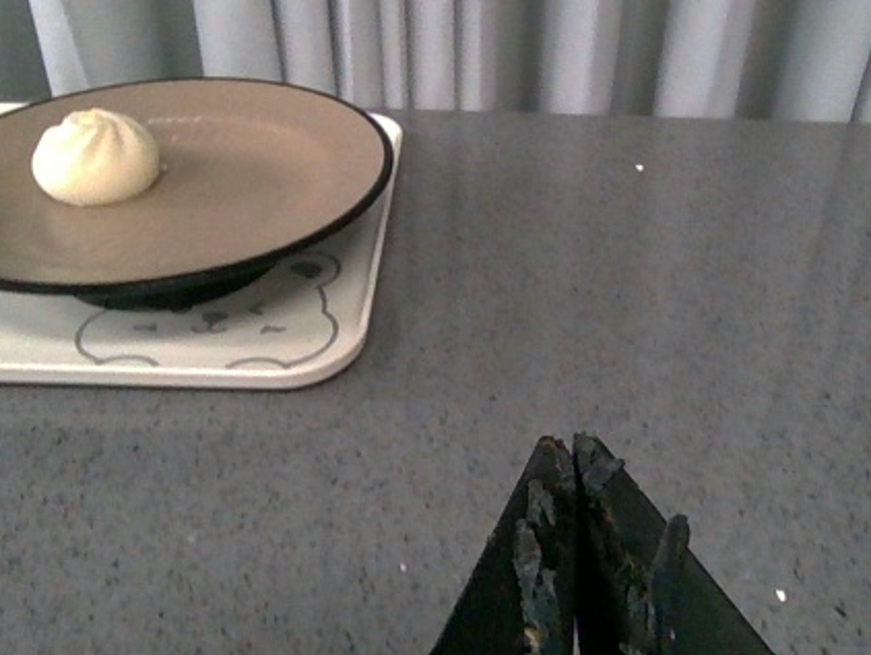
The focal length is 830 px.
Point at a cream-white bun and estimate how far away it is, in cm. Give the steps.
Pixel: (95, 156)
Edge pixels: (31, 163), (158, 150)
Size in the image = √((158 − 31)² + (163 − 150)²) = 128 px
Physical size ≈ 6.0 cm
Depth = focal length × physical size / size in the image = 830 × 6.0 / 128 = 38.9 cm
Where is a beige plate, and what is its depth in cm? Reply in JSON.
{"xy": [234, 180], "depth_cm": 44.6}
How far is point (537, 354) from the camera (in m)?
0.367
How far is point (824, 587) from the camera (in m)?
0.264
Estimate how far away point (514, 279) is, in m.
0.420
